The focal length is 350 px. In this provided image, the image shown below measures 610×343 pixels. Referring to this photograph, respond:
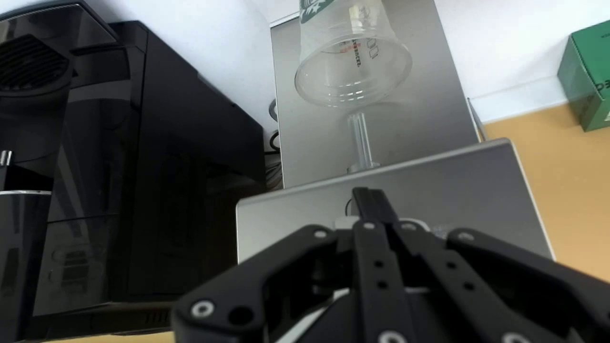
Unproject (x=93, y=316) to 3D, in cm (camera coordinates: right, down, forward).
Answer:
(-20.3, 13.6, 33.3)

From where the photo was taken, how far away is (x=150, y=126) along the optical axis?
0.38 m

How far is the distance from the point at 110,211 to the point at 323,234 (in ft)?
0.91

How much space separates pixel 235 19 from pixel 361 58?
0.17 meters

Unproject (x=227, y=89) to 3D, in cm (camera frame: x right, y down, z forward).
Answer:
(-12.4, -13.1, 54.7)

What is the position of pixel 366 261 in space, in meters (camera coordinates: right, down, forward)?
(0.017, 0.025, 0.098)

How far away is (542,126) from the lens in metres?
0.60

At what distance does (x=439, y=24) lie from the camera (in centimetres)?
33.3

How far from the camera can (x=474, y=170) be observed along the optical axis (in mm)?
199

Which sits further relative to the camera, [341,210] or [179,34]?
[179,34]

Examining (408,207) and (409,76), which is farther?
(409,76)

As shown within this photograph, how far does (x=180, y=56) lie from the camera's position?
468 millimetres

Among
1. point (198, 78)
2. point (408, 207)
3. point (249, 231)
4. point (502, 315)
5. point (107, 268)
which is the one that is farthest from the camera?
point (198, 78)

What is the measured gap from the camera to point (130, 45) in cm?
39.9

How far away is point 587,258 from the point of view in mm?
532

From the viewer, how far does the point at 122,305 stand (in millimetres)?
310

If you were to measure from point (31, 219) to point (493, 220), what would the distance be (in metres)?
0.40

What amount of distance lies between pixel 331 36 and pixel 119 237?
0.25m

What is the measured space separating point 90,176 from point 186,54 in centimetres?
21.2

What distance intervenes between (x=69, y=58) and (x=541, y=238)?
0.48 meters

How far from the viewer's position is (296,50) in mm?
388

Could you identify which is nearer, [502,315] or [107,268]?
[502,315]

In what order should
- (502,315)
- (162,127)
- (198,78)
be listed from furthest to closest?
(198,78) → (162,127) → (502,315)
